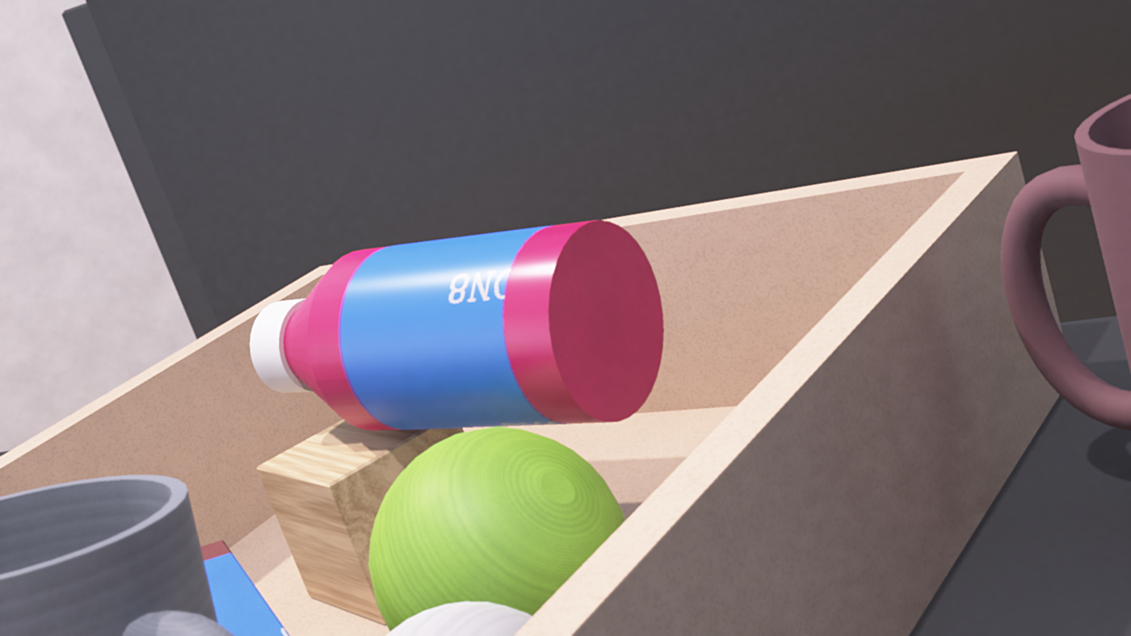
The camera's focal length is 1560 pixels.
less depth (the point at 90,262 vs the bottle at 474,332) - The bottle at 474,332
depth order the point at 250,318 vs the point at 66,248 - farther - The point at 66,248
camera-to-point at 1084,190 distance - 377 mm
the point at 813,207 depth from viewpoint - 503 mm
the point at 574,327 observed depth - 421 mm
